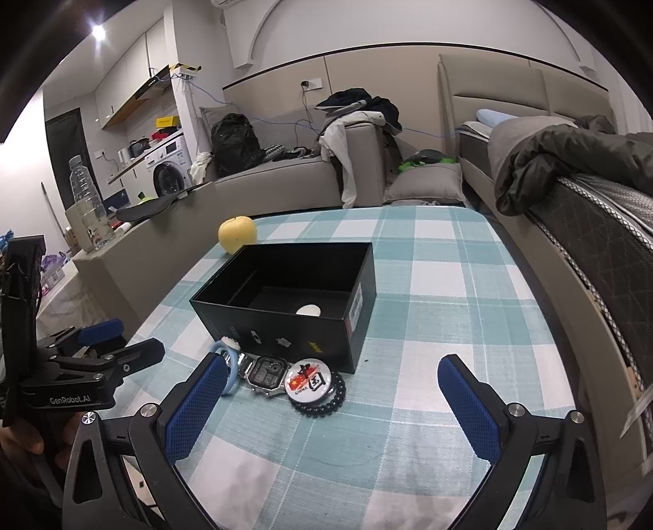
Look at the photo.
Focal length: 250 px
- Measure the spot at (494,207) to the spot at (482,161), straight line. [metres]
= 0.331
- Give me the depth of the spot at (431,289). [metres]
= 0.299
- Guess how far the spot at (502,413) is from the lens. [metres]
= 0.060
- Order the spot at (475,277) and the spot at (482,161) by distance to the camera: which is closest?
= spot at (475,277)
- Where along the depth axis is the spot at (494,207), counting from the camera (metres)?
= 0.911
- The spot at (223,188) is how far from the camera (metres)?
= 1.539
